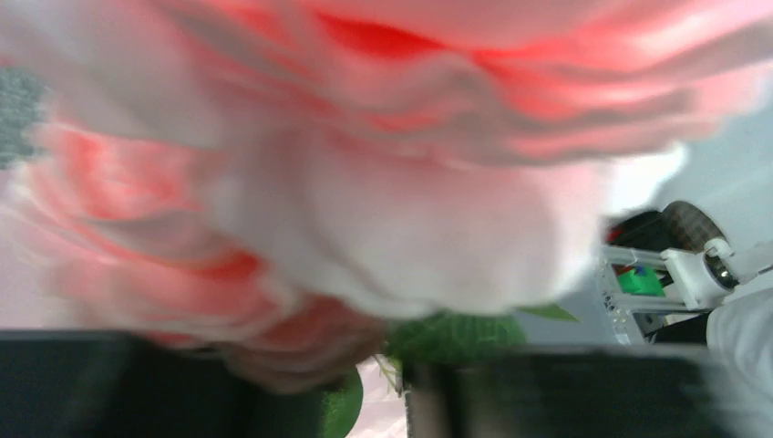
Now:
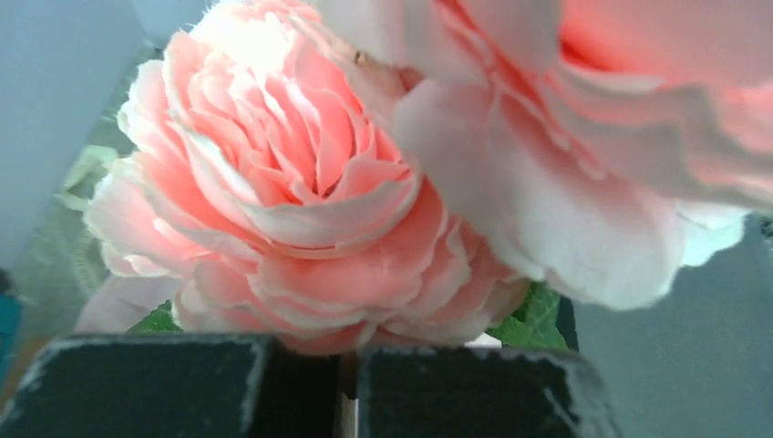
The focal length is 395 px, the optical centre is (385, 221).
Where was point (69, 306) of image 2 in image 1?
out of view
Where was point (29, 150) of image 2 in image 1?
out of view
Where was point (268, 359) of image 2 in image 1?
on the gripper
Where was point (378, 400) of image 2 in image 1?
on the gripper
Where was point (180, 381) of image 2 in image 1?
on the gripper
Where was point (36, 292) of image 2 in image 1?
out of view
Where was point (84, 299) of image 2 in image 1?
out of view
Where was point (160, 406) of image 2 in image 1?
on the gripper
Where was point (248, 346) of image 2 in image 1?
on the gripper
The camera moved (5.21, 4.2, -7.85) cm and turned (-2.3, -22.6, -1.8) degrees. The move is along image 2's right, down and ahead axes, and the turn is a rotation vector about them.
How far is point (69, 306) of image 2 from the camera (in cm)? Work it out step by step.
Same point in image 1: out of view, so can't triangulate
Estimated depth ≈ 53.3 cm
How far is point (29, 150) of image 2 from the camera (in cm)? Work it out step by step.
Same point in image 1: out of view, so can't triangulate
Estimated depth ≈ 55.7 cm
